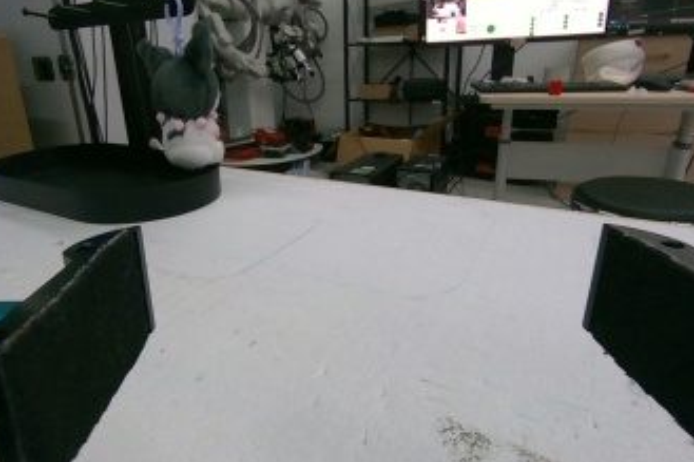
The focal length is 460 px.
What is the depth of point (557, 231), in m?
0.352
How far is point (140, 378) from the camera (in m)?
0.206
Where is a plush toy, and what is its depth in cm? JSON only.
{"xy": [182, 77], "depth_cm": 44.9}
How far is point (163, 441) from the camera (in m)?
0.171
